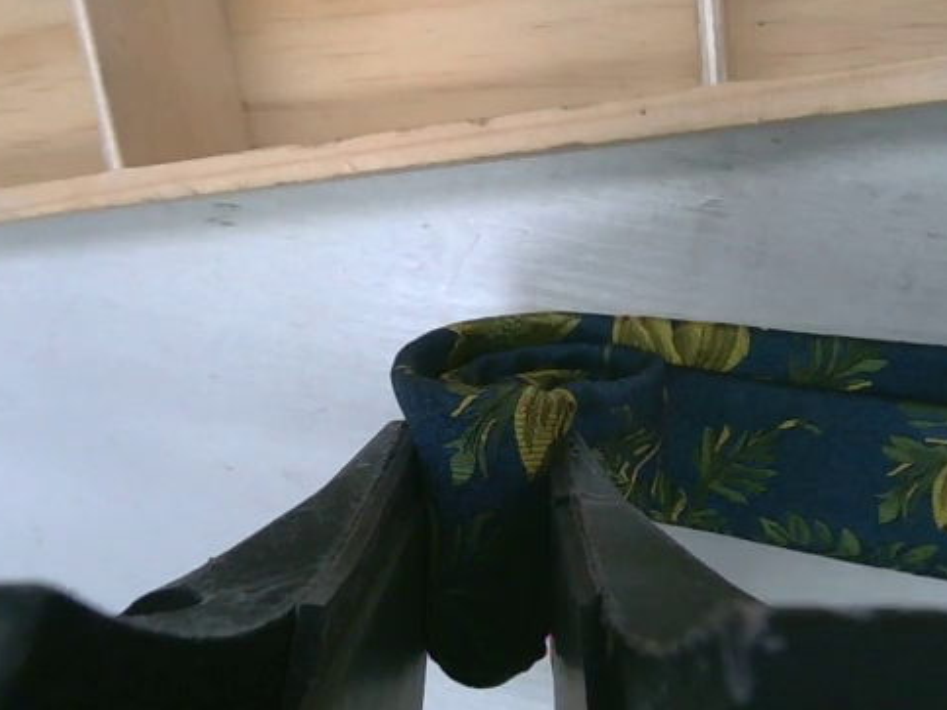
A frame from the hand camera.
Work out how far the gripper fingertips are from the wooden tray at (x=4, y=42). Answer in centimetres. Round it.
16 cm.
